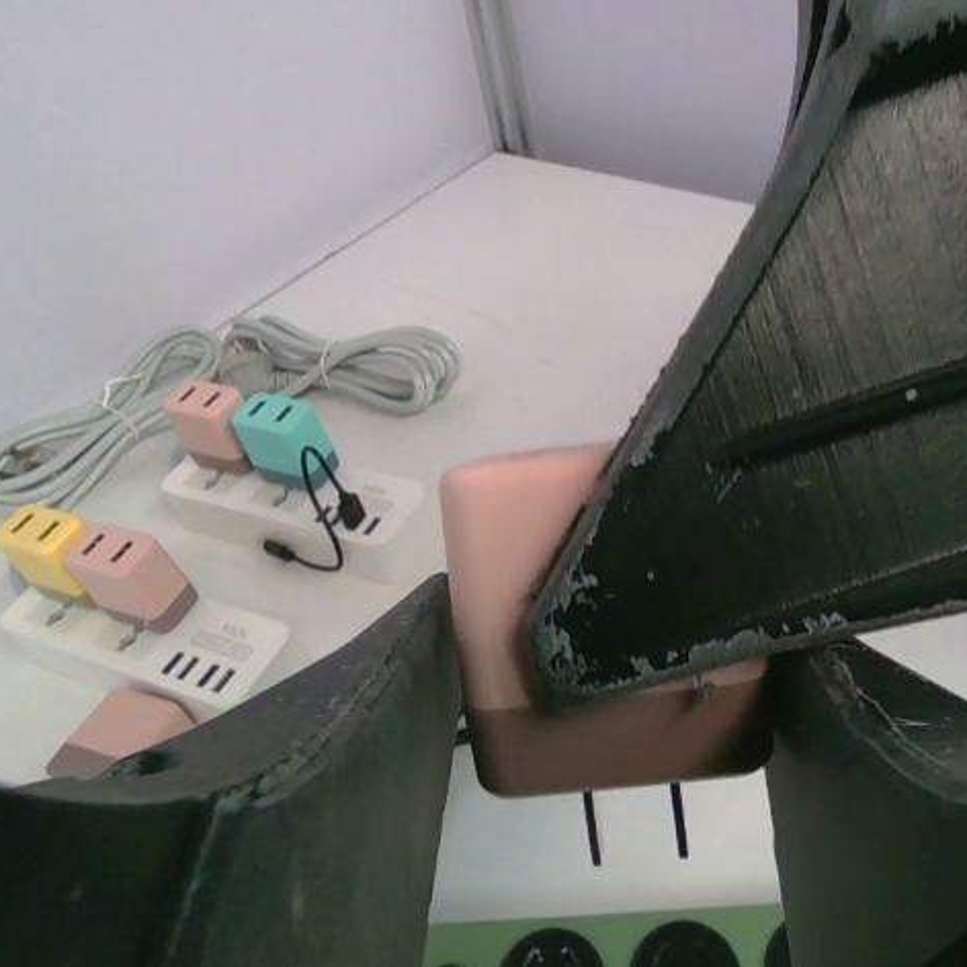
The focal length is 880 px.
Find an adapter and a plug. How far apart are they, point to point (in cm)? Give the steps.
Adapter: at (203, 404), depth ≈ 47.5 cm
Plug: at (39, 529), depth ≈ 41.6 cm
Difference across the image ≈ 8.3 cm
Depth difference = 47.5 − 41.6 = 5.9 cm
Distance = √(difference across the image² + depth difference²) = √(8.3² + 5.9²) = 10.2 cm
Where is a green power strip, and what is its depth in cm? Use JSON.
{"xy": [486, 939], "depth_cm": 30.5}
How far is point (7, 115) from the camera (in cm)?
52.4
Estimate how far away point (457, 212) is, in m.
0.766
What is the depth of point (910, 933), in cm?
6.7
